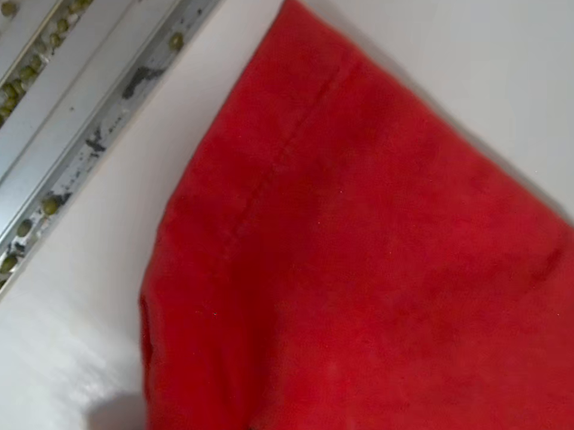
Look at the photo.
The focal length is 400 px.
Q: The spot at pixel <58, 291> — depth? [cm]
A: 9.9
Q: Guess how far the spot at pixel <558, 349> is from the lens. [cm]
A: 12.1
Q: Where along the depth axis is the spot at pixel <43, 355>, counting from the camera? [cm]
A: 10.0
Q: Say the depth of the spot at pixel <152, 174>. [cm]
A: 10.1
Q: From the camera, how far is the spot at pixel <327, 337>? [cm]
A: 10.7
